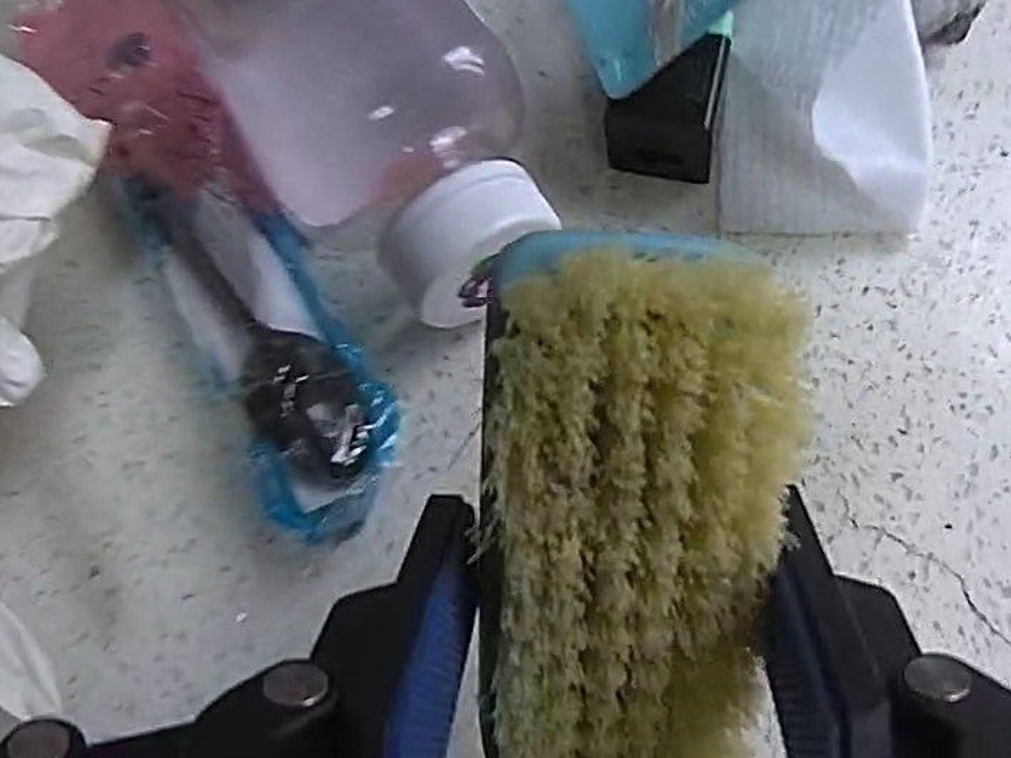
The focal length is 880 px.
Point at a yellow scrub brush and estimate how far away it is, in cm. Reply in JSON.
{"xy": [644, 428], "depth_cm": 9.7}
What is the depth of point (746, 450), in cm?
9.7
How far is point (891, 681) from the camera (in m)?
0.075
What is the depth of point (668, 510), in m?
0.096
